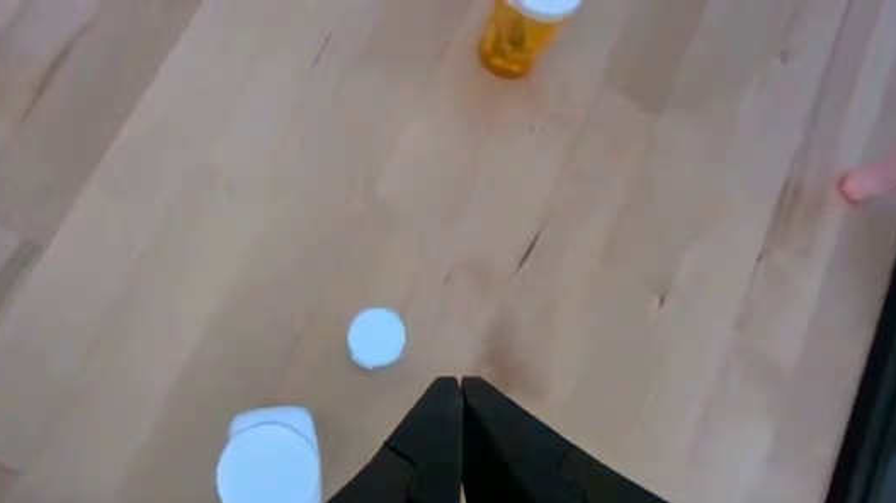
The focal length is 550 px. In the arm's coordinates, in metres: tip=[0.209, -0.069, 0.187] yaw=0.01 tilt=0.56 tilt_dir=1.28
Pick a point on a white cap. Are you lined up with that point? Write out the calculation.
White cap: pixel (374, 333)
Going straight down, the gripper lands at: (357, 411)
Offset right in the image ~ 0.001 m
Offset up in the image ~ 0.035 m
Image right, in the arm's axes = (cos(yaw), sin(yaw)) = (cos(0.01), sin(0.01)) = (1.000, 0.010)
Image up, in the arm's axes = (-sin(yaw), cos(yaw)) = (-0.010, 1.000)
Move = offset right * image right + offset up * image up = 0.001 * (1.000, 0.010) + 0.035 * (-0.010, 1.000) = (0.001, 0.035) m
New position = tip + move = (0.209, -0.069) + (0.001, 0.035) = (0.210, -0.034) m
Length of the move = sqrt(0.001**2 + 0.035**2) = 0.035 m
Lined up (within 0.02 m)? 0.035 >= 0.02, so no
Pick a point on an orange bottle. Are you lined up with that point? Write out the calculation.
Orange bottle: pixel (514, 56)
Going straight down, the gripper lands at: (357, 411)
Offset right in the image ~ 0.087 m
Offset up in the image ~ 0.207 m
Image right, in the arm's axes = (cos(yaw), sin(yaw)) = (cos(0.01), sin(0.01)) = (1.000, 0.010)
Image up, in the arm's axes = (-sin(yaw), cos(yaw)) = (-0.010, 1.000)
Move = offset right * image right + offset up * image up = 0.087 * (1.000, 0.010) + 0.207 * (-0.010, 1.000) = (0.085, 0.208) m
New position = tip + move = (0.209, -0.069) + (0.085, 0.208) = (0.294, 0.139) m
Length of the move = sqrt(0.085**2 + 0.208**2) = 0.225 m
Lined up (within 0.02 m)? 0.225 >= 0.02, so no
